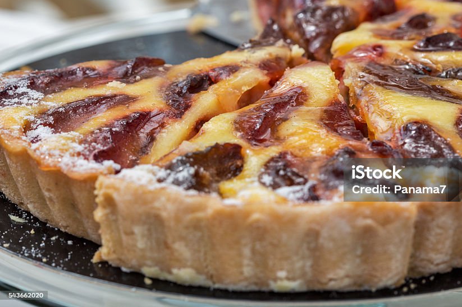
how far away is the pie slice seen at column 259, row 202 from the camera in this shot
Give it in centimetres. Digits only.
25.2
what depth is the point at column 155, row 198 at
Give it in centimetres. Digits only.
25.4
Would you say the point at column 408, row 132 lies more than 54 cm from where the camera is? True or false?
False.
How far is the point at column 155, row 198 to the pie slice seen at column 259, row 202? Give it in centimetres. Digits only.
2.9
Work out how far the point at column 224, row 91 is from the camera's viewpoint. Give it in centimetres. Digits only.
32.1
Depth to the point at column 16, row 218, please. Give it in centimetres. Digits only.
29.4
